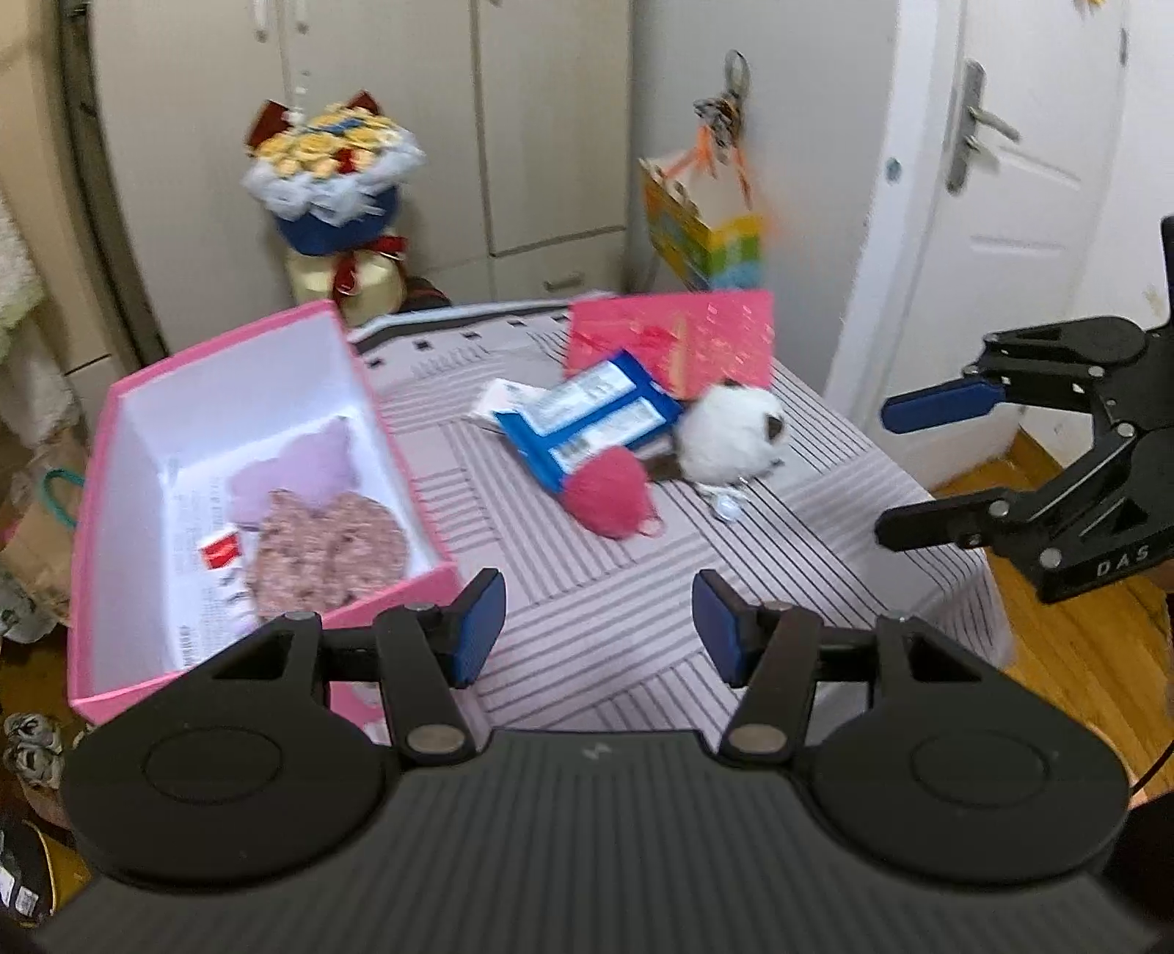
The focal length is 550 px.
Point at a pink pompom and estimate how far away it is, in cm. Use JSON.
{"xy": [608, 500], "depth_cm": 35.9}
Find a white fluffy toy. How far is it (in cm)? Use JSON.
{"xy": [726, 434], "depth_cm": 37.1}
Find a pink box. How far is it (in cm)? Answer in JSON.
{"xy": [269, 416], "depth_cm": 41.0}
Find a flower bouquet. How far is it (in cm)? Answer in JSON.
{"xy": [330, 183], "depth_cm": 61.1}
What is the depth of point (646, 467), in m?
0.41
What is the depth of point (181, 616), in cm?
29.0
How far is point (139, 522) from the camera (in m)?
0.29
